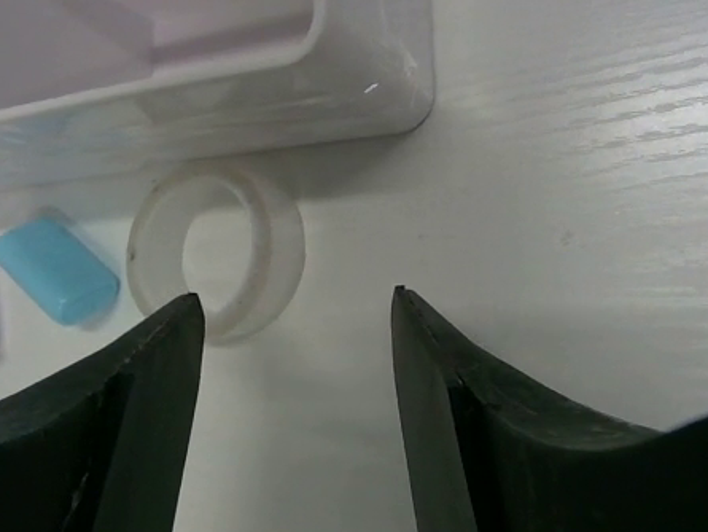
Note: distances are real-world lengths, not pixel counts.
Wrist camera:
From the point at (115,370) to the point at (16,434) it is three centimetres.
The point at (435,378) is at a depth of ten centimetres.
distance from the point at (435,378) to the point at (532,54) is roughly nine centimetres
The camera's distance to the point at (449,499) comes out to nine centimetres.
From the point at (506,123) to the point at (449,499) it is ten centimetres.
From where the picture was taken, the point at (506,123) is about sixteen centimetres away.
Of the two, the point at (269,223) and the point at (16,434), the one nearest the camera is the point at (16,434).
